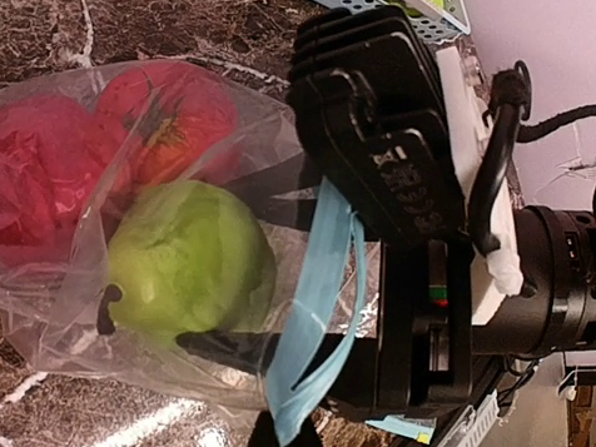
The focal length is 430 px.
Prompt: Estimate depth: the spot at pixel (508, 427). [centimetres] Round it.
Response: 53 centimetres.

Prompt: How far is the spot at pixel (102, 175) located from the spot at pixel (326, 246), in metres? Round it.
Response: 0.10 metres.

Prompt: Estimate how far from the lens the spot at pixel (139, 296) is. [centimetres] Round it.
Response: 12 centimetres.

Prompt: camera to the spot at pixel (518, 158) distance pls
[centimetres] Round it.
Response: 71 centimetres.

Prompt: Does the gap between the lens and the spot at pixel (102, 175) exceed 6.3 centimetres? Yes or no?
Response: Yes.

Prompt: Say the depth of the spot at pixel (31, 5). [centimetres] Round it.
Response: 20 centimetres.

